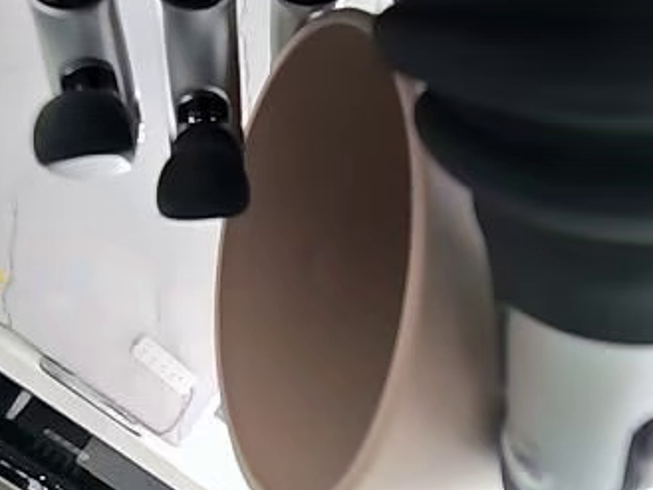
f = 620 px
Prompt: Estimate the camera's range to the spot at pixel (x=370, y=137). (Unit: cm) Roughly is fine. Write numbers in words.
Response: Fifteen centimetres

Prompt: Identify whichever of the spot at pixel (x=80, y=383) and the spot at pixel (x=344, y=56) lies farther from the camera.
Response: The spot at pixel (x=80, y=383)

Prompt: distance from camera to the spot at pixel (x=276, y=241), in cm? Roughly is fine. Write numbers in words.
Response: Seventeen centimetres

